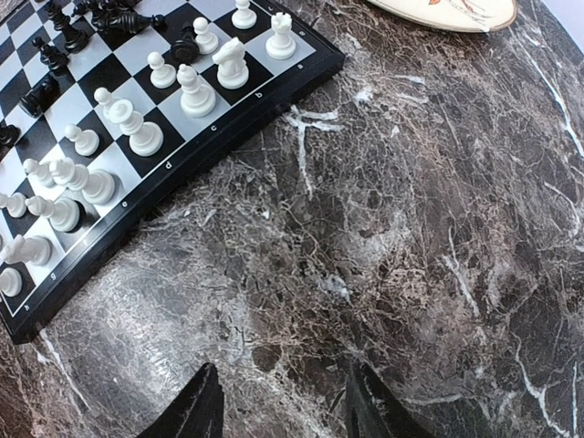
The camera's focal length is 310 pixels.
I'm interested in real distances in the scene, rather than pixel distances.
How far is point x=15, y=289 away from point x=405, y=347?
The distance separating point x=15, y=289 and point x=405, y=347 is roughly 23.7 centimeters.
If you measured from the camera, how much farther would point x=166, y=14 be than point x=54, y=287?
The depth of point x=166, y=14 minus the depth of point x=54, y=287 comes out to 3.0 centimeters.
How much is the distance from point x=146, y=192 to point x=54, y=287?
Straight-line distance, point x=146, y=192 to point x=54, y=287: 8.1 centimeters.
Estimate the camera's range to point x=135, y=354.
From where the picture was taken, point x=135, y=354 is about 15.7 centimeters away.
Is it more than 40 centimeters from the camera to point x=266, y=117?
Nope
